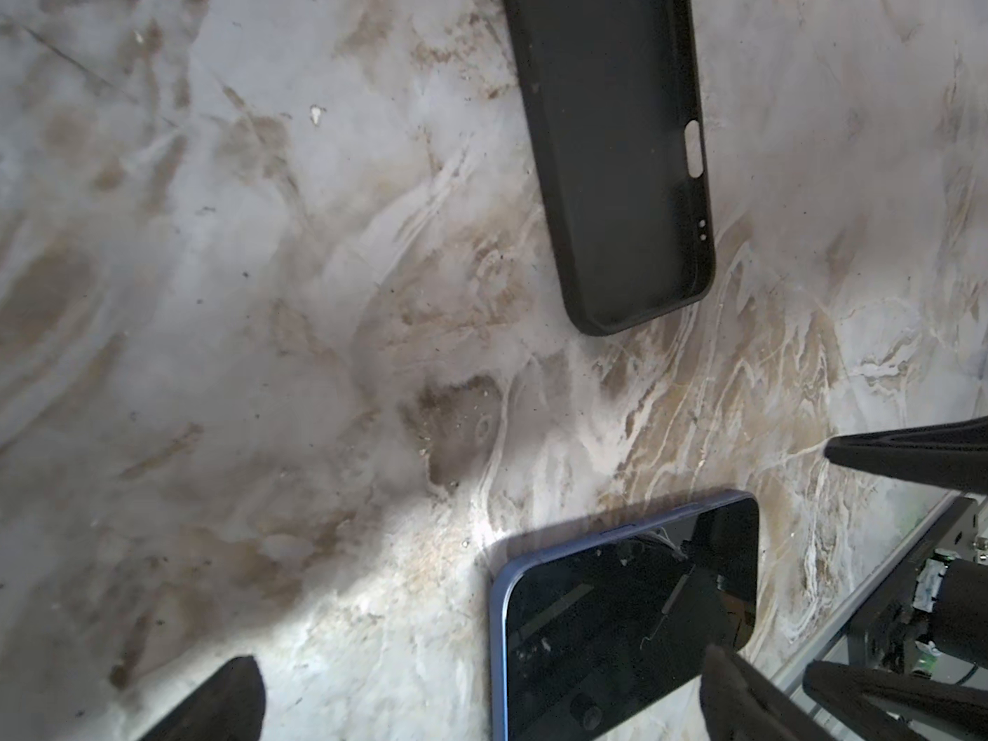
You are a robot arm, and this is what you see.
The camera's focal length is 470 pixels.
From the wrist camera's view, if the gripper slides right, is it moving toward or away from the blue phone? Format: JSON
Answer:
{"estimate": "toward"}
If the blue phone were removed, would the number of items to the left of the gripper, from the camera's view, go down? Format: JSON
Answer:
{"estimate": "no"}
